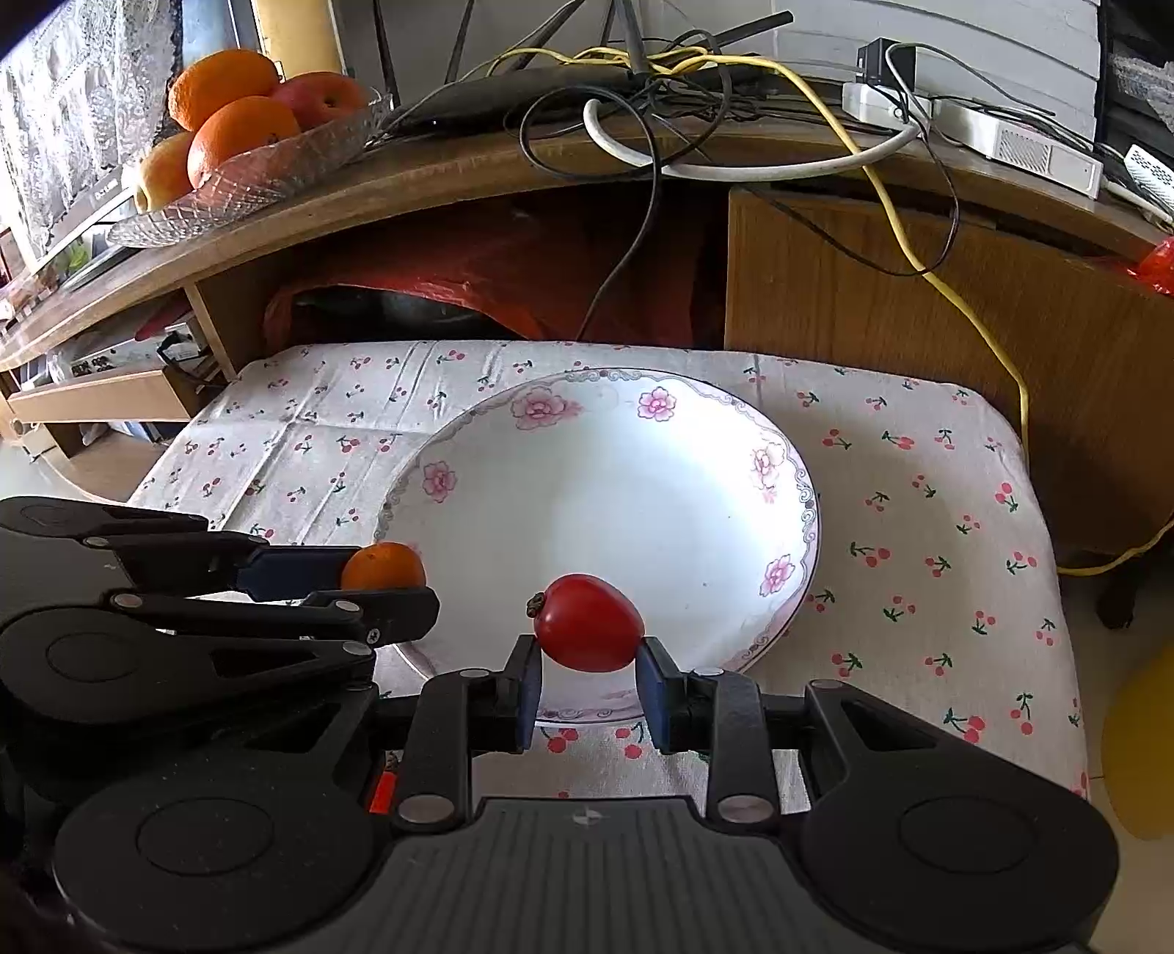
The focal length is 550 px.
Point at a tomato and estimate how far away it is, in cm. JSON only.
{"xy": [588, 622], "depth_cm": 14.1}
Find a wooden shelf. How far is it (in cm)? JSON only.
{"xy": [456, 169], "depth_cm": 24.2}
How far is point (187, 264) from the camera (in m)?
0.276
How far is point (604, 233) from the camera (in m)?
0.400
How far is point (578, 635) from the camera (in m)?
0.140
